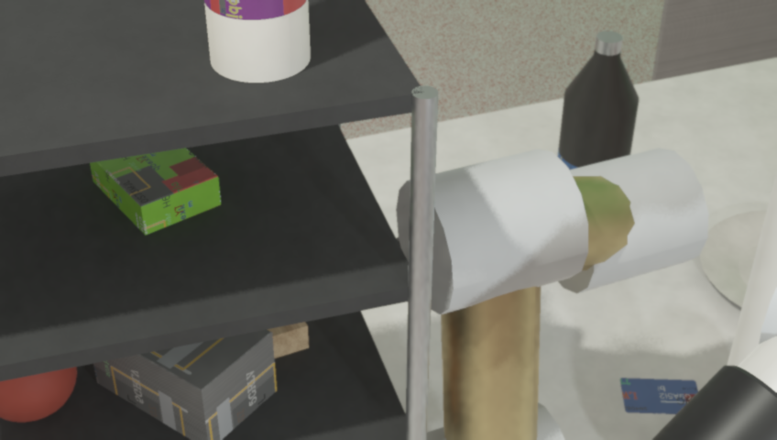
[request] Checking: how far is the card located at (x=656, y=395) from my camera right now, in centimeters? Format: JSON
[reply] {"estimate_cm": 128.2}
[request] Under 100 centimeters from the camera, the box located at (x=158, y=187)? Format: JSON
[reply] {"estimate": true}
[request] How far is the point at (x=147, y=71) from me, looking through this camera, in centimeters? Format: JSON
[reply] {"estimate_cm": 67.6}
